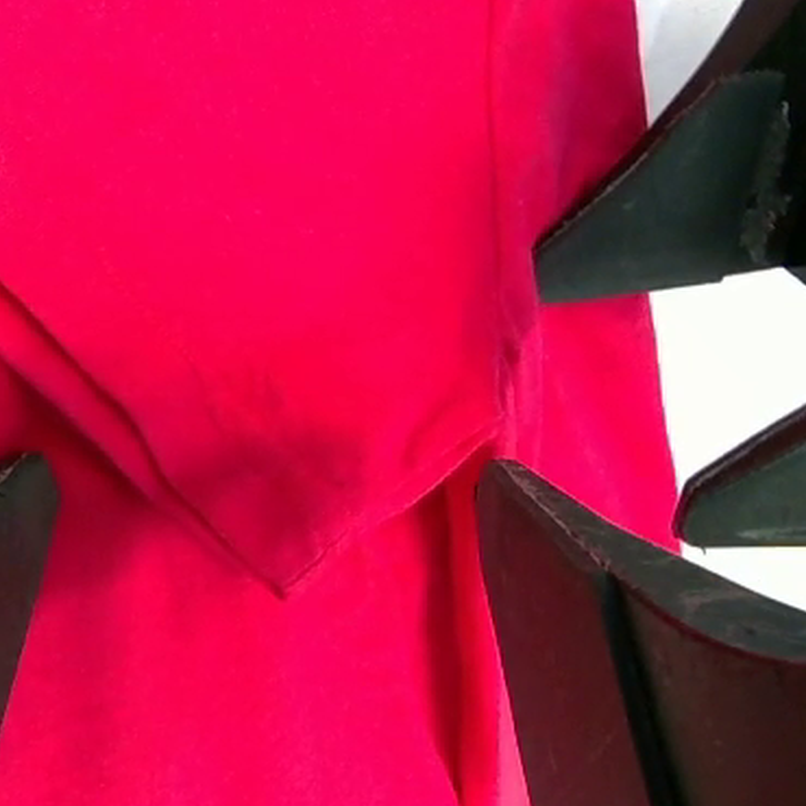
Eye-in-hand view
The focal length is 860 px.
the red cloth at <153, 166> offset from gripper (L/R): Left by 2 centimetres
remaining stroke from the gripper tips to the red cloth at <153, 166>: 4 centimetres
